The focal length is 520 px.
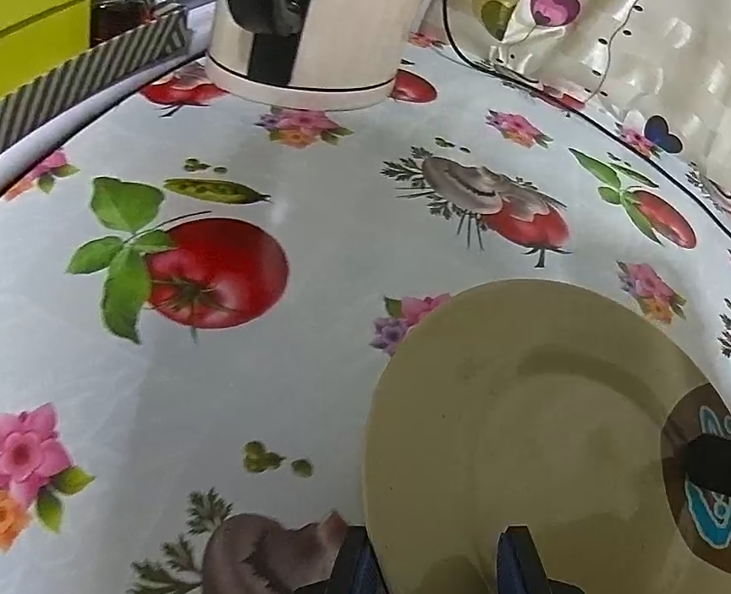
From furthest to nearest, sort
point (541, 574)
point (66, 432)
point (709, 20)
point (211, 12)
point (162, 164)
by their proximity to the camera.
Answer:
point (211, 12) → point (709, 20) → point (162, 164) → point (66, 432) → point (541, 574)

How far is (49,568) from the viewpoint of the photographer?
13.3 centimetres

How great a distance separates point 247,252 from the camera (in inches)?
9.40

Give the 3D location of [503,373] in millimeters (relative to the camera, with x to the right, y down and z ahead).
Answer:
(40, 22, 147)

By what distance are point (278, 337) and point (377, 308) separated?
48 millimetres

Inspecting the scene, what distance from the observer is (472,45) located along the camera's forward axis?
0.467 meters

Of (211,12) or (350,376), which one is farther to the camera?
(211,12)

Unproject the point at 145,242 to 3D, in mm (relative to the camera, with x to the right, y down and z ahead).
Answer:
(-103, -29, 230)

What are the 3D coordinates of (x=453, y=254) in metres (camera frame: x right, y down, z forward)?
(0.045, -0.023, 0.269)

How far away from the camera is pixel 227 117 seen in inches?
12.23

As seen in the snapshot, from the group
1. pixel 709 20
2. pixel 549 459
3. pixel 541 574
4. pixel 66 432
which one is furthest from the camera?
pixel 709 20

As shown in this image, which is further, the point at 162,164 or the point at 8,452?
the point at 162,164

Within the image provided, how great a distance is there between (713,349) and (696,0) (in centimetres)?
30.5

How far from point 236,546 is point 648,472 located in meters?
0.139

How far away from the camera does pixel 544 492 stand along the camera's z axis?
134 millimetres

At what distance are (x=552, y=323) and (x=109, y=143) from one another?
261 mm

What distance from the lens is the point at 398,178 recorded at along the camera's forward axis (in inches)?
11.93

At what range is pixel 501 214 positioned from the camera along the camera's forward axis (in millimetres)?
306

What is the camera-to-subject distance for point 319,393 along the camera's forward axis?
0.198 metres

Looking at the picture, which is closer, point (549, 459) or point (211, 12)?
point (549, 459)

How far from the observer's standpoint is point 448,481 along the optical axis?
0.123 metres

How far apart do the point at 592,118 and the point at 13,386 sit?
51.2 cm

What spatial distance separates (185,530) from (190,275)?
0.365 ft
